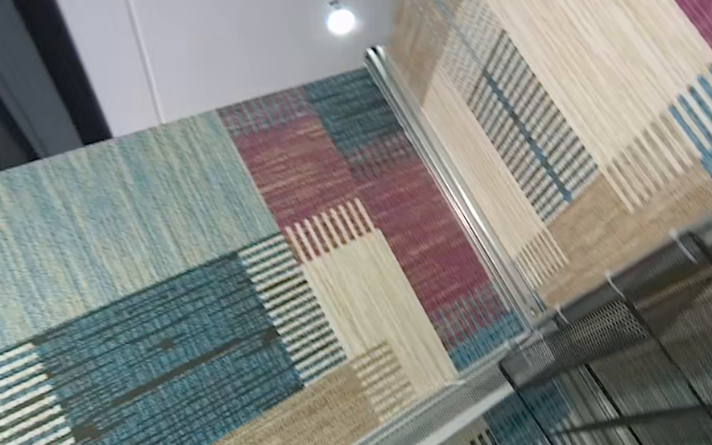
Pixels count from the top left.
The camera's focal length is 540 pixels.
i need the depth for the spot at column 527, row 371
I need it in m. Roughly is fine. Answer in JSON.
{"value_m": 0.70}
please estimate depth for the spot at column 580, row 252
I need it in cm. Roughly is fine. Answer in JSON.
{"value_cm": 73}
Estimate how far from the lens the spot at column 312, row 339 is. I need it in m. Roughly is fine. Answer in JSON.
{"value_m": 0.83}
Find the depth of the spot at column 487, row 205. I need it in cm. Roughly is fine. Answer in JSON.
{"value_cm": 90}
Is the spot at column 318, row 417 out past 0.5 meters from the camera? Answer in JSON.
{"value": true}
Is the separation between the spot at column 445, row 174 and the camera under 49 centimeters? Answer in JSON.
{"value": false}
